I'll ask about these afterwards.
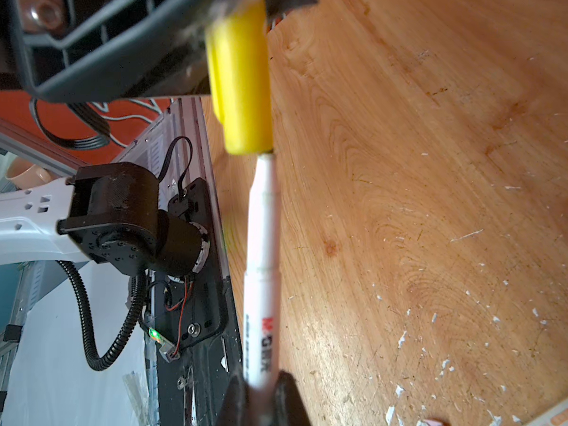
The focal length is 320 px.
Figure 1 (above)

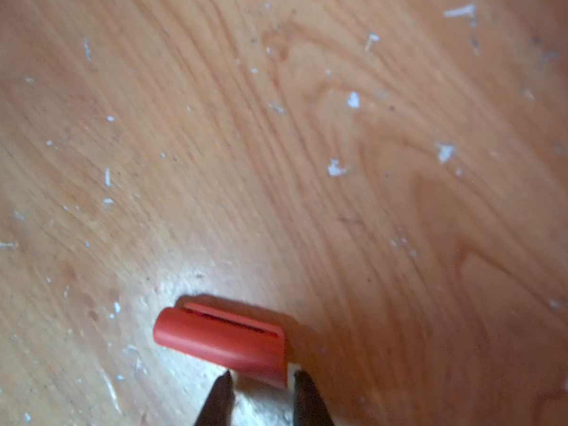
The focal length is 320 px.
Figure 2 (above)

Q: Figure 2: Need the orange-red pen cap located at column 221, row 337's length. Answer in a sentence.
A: That's around 1.7 inches.
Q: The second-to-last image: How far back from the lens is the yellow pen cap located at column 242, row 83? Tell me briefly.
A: About 2.5 inches from the camera.
